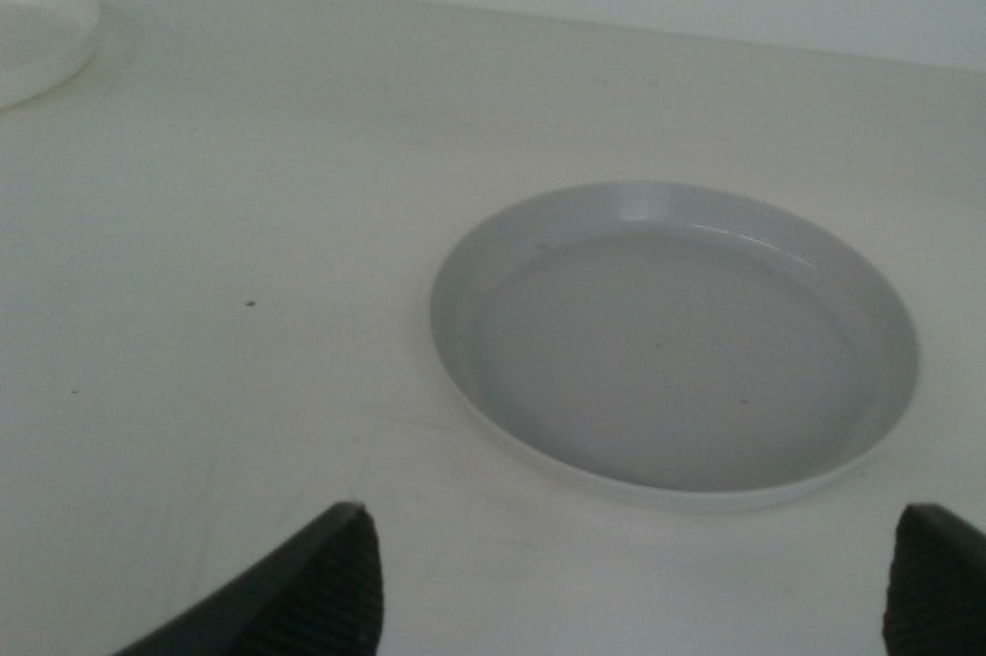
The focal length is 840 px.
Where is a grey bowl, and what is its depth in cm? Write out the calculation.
Position in the image: (675, 336)
Edge pixels: (457, 244), (890, 431)
Apparent span = √((890 - 457)² + (431 - 244)²) = 472 px
Physical span ≈ 17.8 cm
Distance = focal length × physical span / apparent span = 840 × 17.8 / 472 = 31.7 cm
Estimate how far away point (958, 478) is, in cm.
28.4
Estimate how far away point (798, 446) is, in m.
0.29
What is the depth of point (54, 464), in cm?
26.5
